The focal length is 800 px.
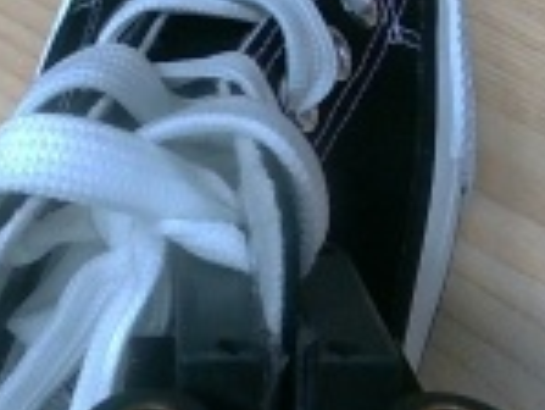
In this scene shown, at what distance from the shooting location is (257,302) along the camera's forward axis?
93 mm

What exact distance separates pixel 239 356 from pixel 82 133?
37 millimetres

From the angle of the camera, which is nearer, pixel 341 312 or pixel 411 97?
pixel 341 312

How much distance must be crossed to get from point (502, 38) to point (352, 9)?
2.34 inches

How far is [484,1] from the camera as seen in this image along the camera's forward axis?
204mm

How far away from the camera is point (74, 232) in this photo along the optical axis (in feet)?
0.389

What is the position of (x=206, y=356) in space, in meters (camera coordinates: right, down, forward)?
(-0.007, 0.016, 0.080)

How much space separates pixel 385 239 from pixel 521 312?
54mm

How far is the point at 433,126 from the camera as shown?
14.6cm

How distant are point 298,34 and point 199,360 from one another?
3.11 inches

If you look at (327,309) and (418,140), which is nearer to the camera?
(327,309)

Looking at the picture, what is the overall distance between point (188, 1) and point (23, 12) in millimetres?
80

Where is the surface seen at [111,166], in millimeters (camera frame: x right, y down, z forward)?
(-21, -5, 100)

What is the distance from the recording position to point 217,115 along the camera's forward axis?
111 mm

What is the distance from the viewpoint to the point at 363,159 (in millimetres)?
143

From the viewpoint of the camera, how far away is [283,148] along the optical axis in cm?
10.8

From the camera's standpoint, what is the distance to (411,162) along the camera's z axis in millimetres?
143

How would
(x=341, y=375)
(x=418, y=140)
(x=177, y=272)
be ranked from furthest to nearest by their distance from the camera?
(x=418, y=140) > (x=177, y=272) > (x=341, y=375)

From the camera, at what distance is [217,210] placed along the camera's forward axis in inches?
4.26

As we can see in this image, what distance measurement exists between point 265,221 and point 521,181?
0.100m

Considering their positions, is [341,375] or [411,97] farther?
[411,97]

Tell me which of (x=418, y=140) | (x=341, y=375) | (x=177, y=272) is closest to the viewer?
(x=341, y=375)

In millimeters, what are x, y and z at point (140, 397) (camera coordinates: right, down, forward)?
(-13, 19, 76)
